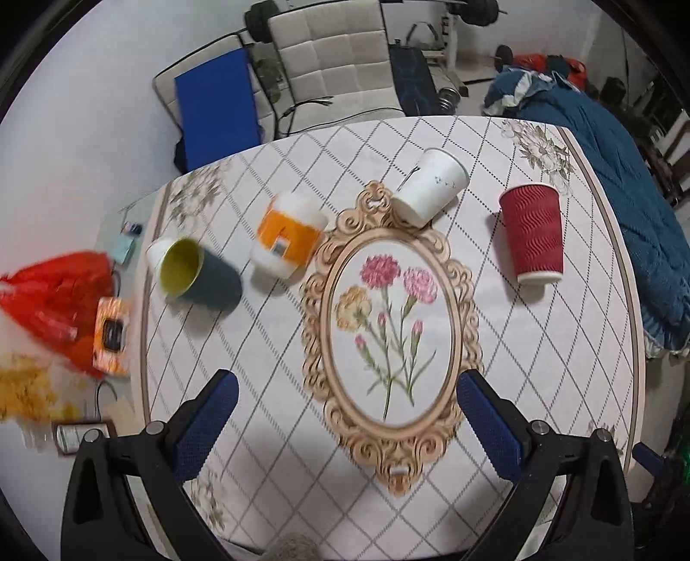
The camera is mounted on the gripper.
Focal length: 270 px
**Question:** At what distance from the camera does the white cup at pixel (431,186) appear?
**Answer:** 27.3 centimeters.

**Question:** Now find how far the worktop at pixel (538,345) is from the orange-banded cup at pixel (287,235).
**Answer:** 33.0 centimeters.

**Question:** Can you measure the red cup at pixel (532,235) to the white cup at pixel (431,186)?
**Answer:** 13.0 centimeters.

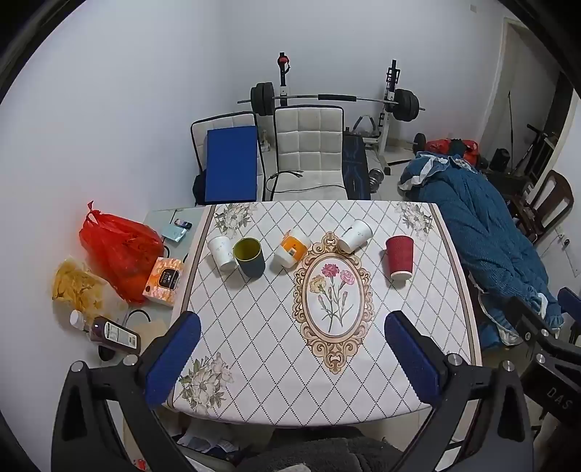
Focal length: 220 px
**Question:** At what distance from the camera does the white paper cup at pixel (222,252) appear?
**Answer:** 59.1 centimeters.

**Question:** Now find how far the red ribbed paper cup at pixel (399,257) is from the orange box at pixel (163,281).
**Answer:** 65.3 centimeters.

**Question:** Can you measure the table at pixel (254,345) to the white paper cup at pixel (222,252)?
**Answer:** 26.1 centimeters.

